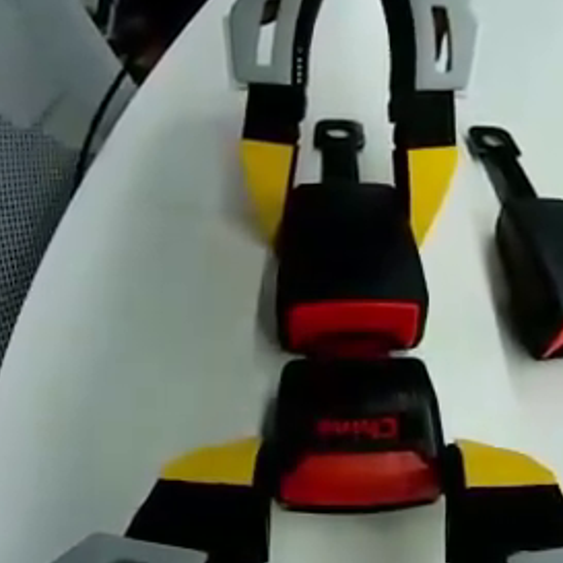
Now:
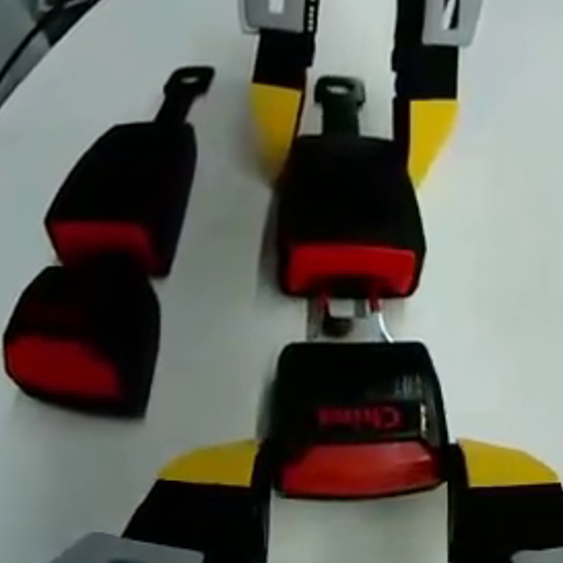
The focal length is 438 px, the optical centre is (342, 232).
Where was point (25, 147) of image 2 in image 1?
[154, 204]
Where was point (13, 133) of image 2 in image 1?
[128, 185]
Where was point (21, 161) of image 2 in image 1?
[155, 222]
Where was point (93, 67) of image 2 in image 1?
[207, 111]
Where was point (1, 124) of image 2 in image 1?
[106, 175]
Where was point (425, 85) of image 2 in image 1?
moved
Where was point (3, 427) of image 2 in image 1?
hidden
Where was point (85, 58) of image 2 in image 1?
[191, 101]
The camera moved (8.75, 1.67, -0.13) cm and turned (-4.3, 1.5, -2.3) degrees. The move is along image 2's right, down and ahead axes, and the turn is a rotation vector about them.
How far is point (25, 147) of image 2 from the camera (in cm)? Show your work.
Match in image 1: (154, 204)
Lens distortion: too large to triangulate
Depth ~ 20.7 cm
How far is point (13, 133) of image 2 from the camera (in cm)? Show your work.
Match in image 1: (128, 185)
Lens distortion: too large to triangulate
Depth ~ 21.5 cm
